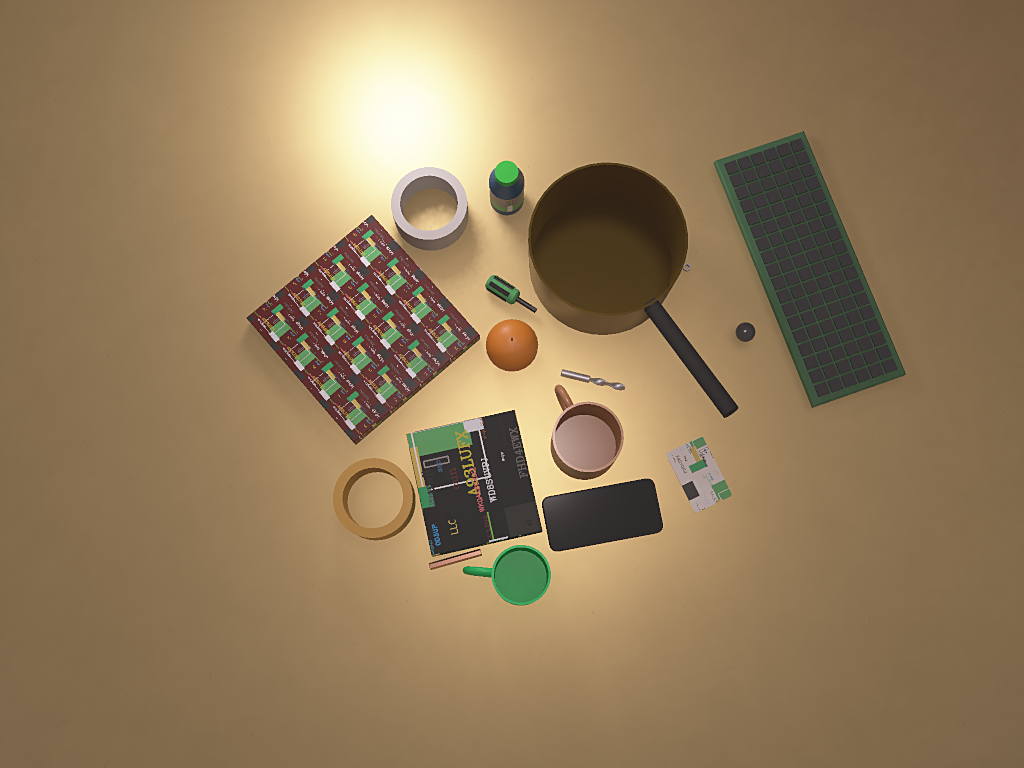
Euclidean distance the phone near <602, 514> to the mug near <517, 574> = 13 centimetres.
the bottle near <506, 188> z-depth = 154 centimetres.
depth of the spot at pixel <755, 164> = 162 centimetres.
